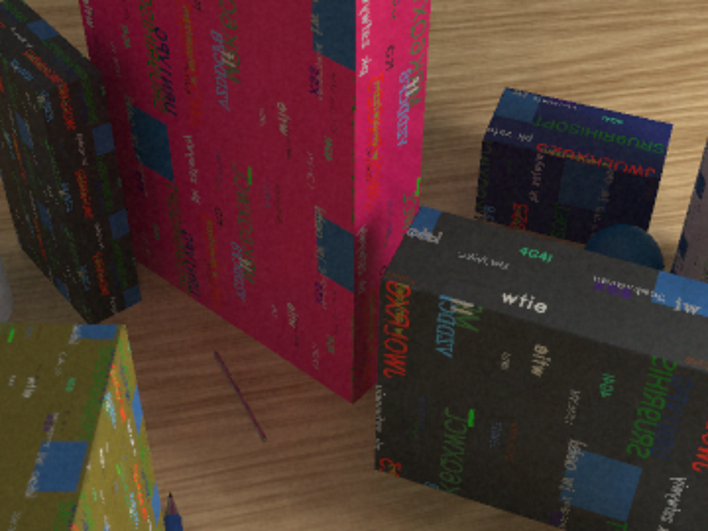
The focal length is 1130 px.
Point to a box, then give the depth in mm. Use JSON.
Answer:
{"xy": [569, 166], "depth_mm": 770}

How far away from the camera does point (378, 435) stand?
25.66 inches

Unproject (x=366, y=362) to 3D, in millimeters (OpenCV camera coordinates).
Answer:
(9, 59, 697)

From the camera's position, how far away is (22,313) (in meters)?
0.766

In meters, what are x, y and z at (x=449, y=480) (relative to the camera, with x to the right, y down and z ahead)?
(0.056, 0.124, 0.655)

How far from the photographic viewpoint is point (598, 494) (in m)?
0.612

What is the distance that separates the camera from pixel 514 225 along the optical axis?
824 mm

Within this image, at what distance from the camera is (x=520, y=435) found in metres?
0.603

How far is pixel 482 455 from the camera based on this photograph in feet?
2.058

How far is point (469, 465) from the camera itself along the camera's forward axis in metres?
0.638

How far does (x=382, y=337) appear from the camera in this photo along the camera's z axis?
59.2cm
